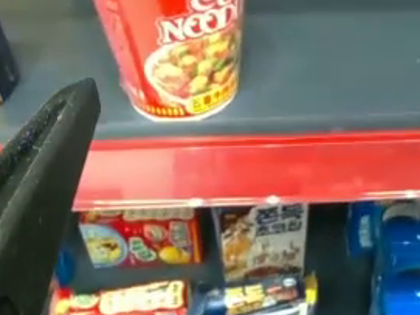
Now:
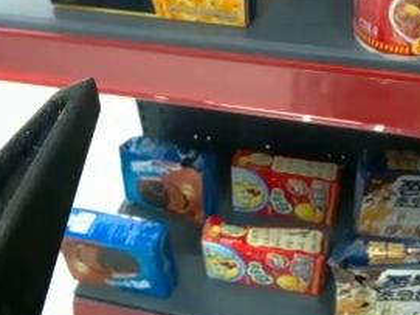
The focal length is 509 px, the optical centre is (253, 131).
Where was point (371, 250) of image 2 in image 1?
[228, 299]
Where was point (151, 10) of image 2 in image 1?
out of view
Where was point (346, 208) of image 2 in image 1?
[211, 244]
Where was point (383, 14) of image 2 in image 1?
[142, 78]
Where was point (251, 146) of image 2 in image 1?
hidden
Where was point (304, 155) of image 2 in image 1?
hidden
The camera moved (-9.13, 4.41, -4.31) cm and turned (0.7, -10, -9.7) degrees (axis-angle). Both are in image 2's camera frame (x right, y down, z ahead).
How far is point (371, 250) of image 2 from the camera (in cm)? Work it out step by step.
Same point in image 1: (228, 299)
Lens distortion: small
Without the rotation = (228, 299) rotated by (-0.7, 10, 9.7) degrees = (288, 307)
Disparity in x = 288 - 371 = -83 px
Pixels from centre = 288 - 253 = 35 px
Depth = (focal length * move right - pixels from centre * move ahead) / disparity = (509 * (-9.13) - 35 * (-4.31)) / (-83) = (-4647.17 - (-150.85)) / (-83) = -4496.32 / (-83) = 54.2 cm
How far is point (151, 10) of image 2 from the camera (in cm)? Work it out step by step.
Same point in image 1: out of view, so can't triangulate
Estimated depth ~ 38.5 cm
